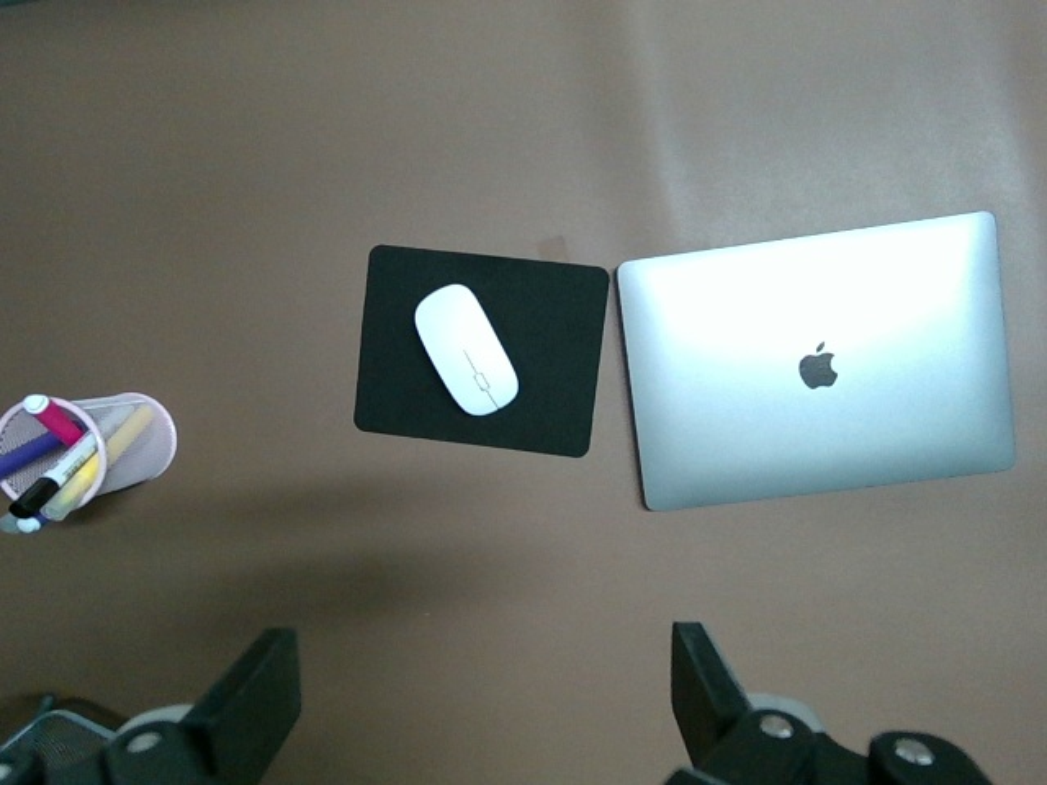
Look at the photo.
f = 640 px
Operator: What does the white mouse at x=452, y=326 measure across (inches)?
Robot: 2.2 in wide.
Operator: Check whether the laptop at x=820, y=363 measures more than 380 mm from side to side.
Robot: no
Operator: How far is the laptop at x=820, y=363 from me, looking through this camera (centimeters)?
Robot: The camera is 51.5 cm from the laptop at x=820, y=363.
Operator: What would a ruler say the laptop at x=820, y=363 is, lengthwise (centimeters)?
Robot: That's around 30.2 cm.
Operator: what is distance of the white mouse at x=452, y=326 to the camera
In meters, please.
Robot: About 0.519 m.
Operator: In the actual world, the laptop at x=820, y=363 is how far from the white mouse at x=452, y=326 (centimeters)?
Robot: About 30.2 cm apart.
